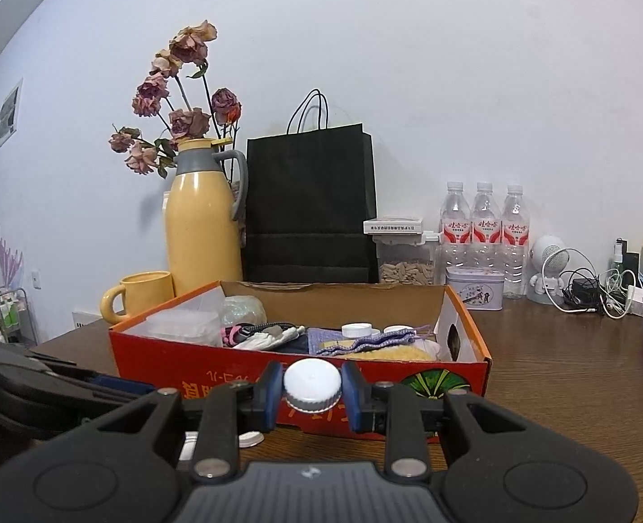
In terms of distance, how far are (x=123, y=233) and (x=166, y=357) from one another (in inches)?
34.15

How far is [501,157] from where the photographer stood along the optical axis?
597 millimetres

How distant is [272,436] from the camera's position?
229 mm

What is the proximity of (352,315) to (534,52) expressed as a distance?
0.703 meters

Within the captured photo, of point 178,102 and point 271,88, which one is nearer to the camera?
point 271,88

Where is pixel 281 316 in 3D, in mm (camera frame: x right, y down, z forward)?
(-56, 78, 465)

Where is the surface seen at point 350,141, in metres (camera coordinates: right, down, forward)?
(0.053, -0.217, 0.574)

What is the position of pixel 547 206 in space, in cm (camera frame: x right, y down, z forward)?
(47.1, -12.4, 57.8)

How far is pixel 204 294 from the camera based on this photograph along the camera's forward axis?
1.426 ft

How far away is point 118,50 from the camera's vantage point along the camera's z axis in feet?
2.798

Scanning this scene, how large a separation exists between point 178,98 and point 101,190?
1.437ft

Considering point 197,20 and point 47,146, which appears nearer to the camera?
point 197,20

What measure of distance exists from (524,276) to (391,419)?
0.645 metres

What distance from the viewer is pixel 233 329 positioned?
33.5cm

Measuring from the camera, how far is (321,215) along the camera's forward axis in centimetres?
61.9

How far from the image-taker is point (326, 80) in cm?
68.2

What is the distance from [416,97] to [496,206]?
27.9 cm

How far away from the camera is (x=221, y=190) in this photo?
562 mm

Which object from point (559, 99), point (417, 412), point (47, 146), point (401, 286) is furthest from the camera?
point (47, 146)

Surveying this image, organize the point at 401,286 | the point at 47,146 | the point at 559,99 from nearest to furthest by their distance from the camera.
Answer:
the point at 401,286, the point at 559,99, the point at 47,146

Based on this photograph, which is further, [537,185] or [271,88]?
[271,88]

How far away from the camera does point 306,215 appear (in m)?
0.630

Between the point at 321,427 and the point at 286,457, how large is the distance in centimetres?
3.7
